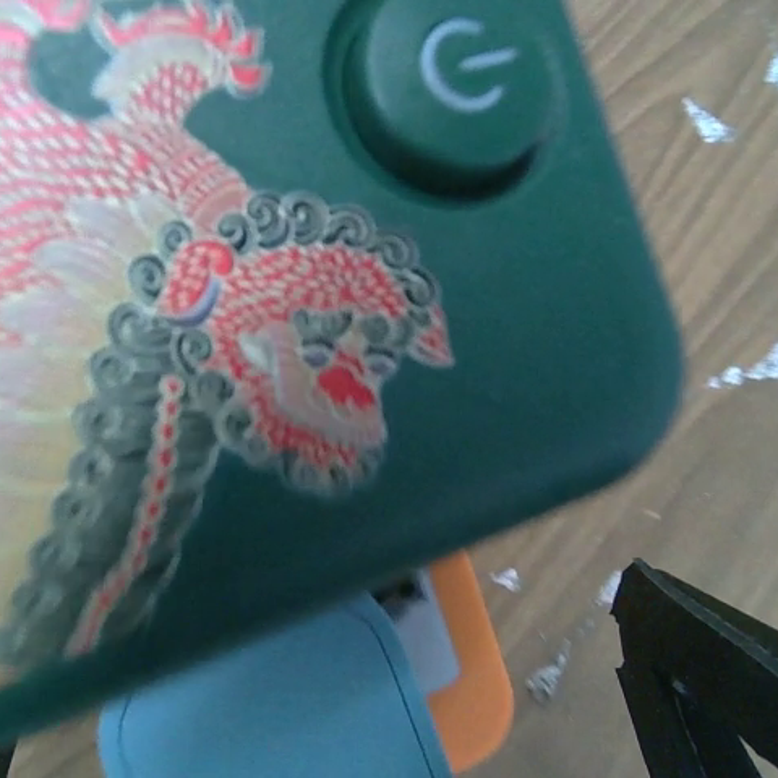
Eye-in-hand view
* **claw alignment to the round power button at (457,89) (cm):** 0.8 to the right and 7.1 up
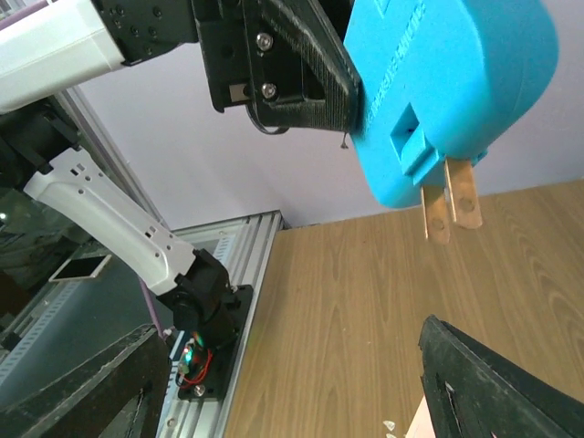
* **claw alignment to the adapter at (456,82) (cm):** 3.2 to the right and 6.5 up
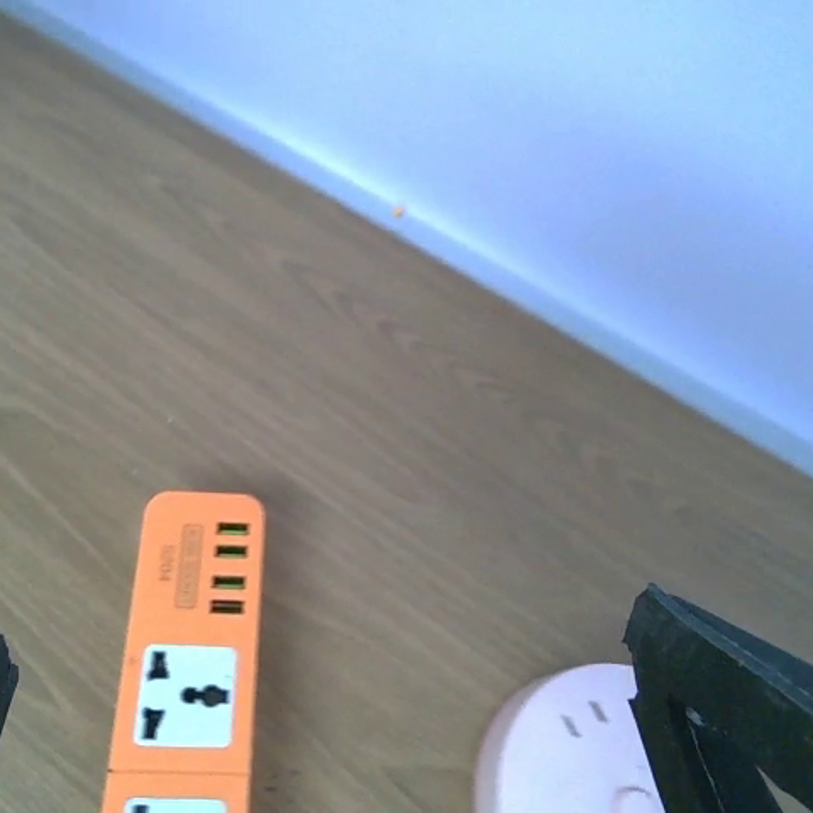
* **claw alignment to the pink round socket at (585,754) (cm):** 9.8 to the right and 14.9 down
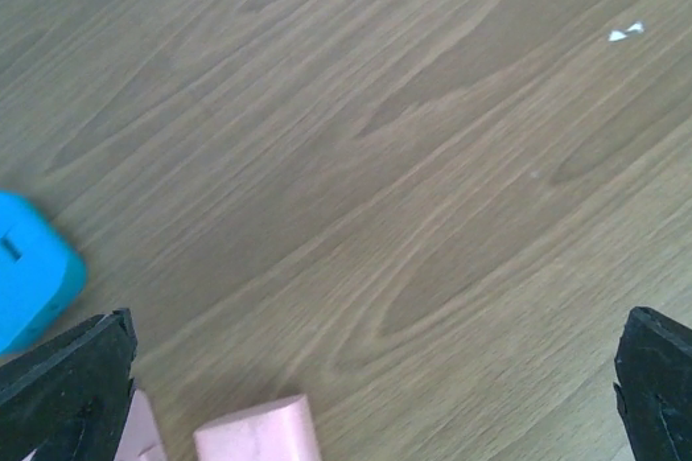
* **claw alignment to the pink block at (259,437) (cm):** 4.1 to the left and 10.2 down
